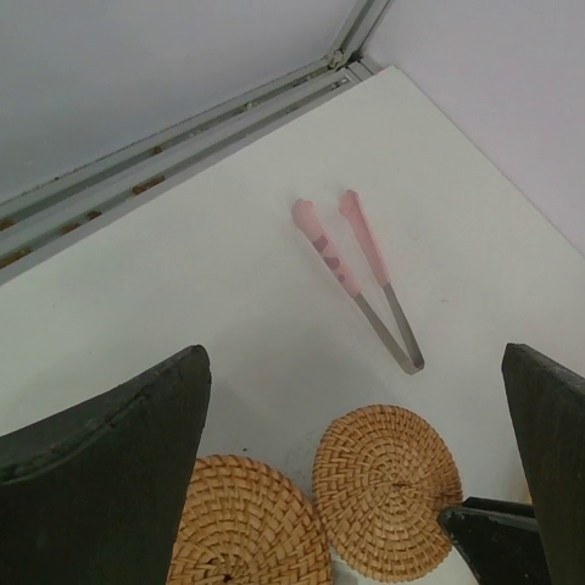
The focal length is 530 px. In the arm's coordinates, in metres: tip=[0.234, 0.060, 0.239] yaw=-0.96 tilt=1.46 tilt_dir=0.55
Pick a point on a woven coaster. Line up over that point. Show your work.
Woven coaster: at (386, 475)
Spot straight below the gripper: (217, 467)
Gap right in the picture ≈ 0.096 m
Gap up in the picture ≈ 0.007 m
Picture right, in the arm's axes = (cos(yaw), sin(yaw)) = (cos(-0.96), sin(-0.96)) = (0.574, -0.819)
Picture up, in the arm's axes = (-sin(yaw), cos(yaw)) = (0.819, 0.574)
Move = gap right × picture right + gap up × picture up = 0.096 × (0.574, -0.819) + 0.007 × (0.819, 0.574) = (0.061, -0.075) m
Goal = tip + move = (0.234, 0.060) + (0.061, -0.075) = (0.295, -0.015) m
Distance to move = √(0.061² + (-0.075)²) = 0.097 m
Lined up before the move (within 0.02 m)? 0.097 ≥ 0.02, so no
